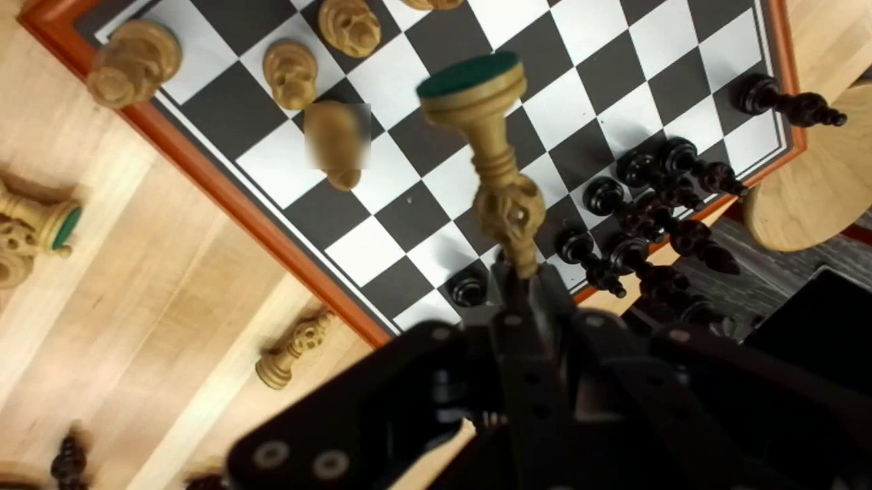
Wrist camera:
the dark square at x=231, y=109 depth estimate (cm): 27.2
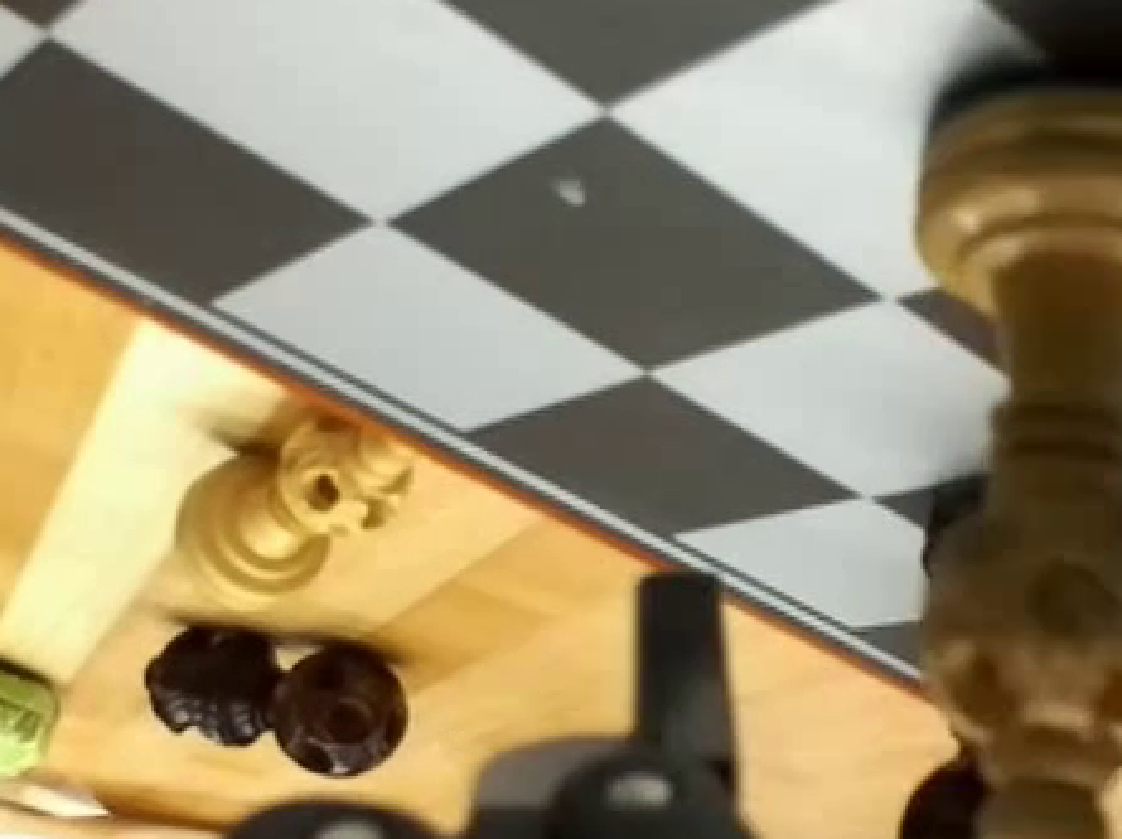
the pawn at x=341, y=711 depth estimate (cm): 44.7
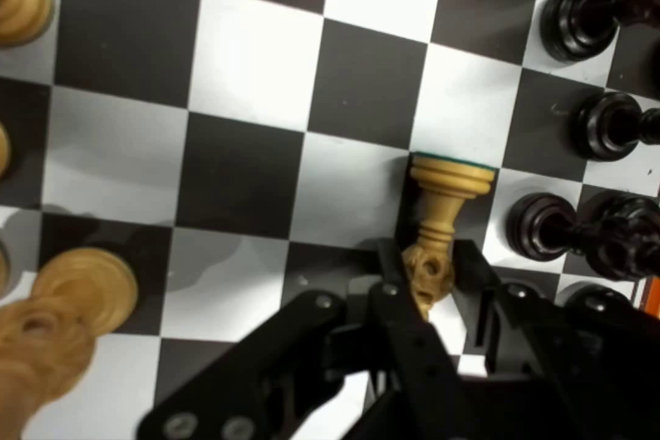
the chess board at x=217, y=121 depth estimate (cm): 15.1
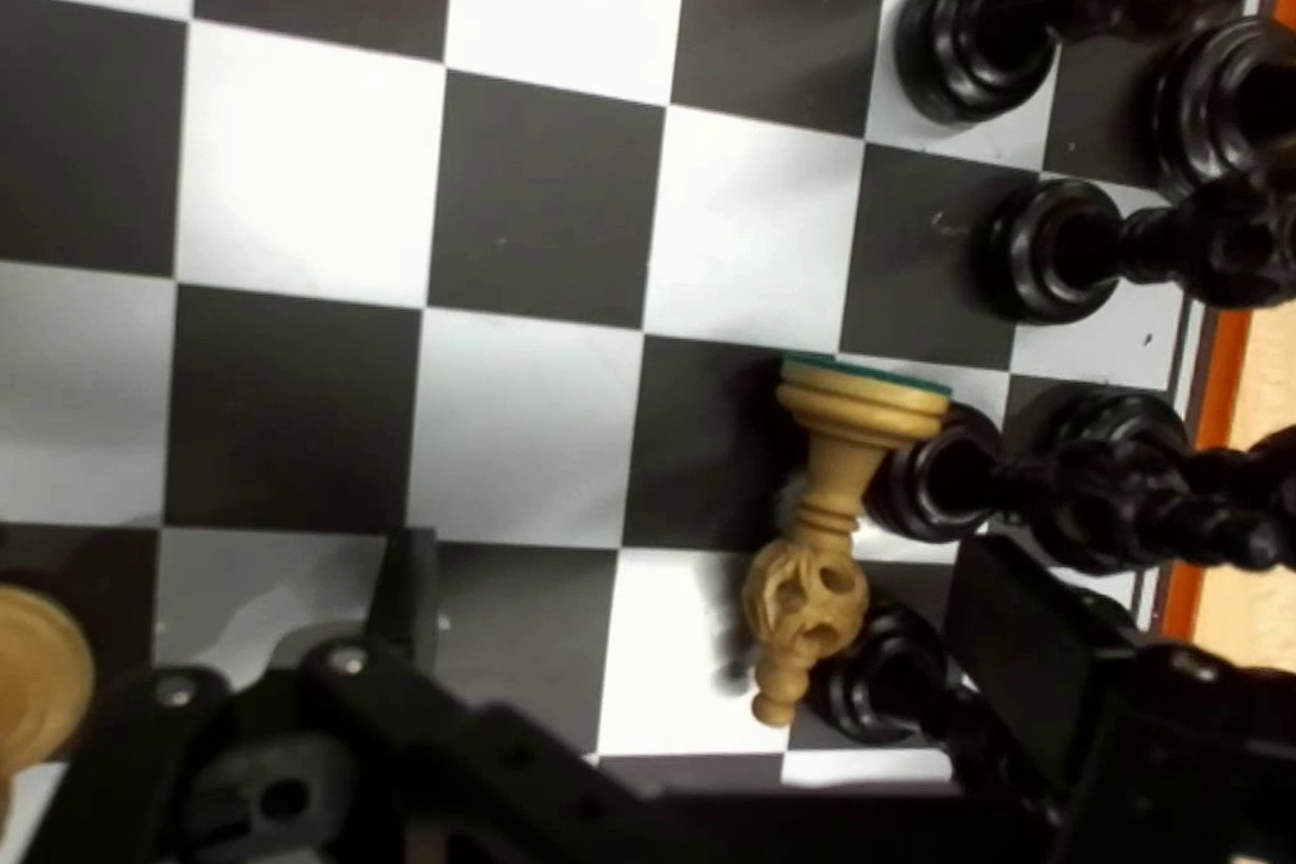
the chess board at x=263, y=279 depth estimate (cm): 15.1
